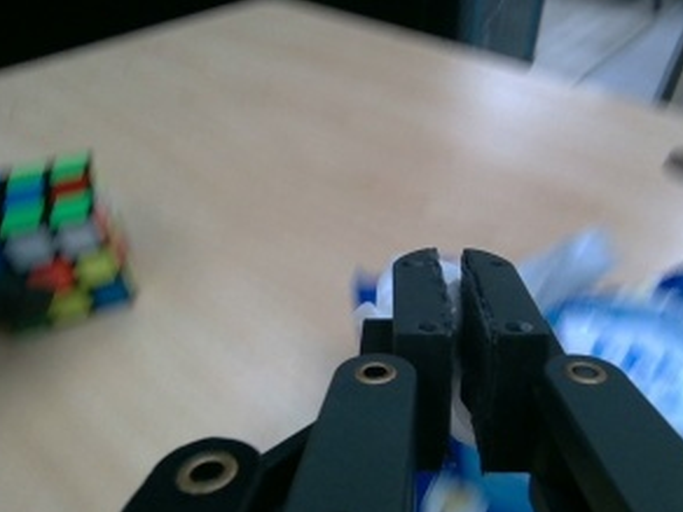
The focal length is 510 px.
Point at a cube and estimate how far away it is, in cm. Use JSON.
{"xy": [36, 237], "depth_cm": 21.4}
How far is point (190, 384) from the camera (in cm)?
22.3
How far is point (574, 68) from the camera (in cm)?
214.7
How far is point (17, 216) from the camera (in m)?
0.217
